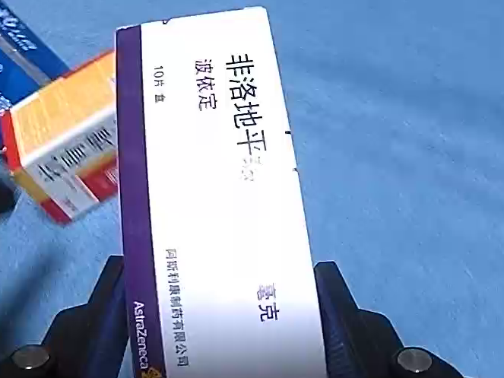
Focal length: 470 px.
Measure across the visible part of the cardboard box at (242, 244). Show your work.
True span ≈ 4.2 cm
Opposite edges: (125, 261), (306, 235)
Span in the image = √((306 − 125)² + (261 − 235)²) = 183 px
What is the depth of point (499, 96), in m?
0.200
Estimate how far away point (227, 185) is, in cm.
11.2
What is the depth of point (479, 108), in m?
0.200
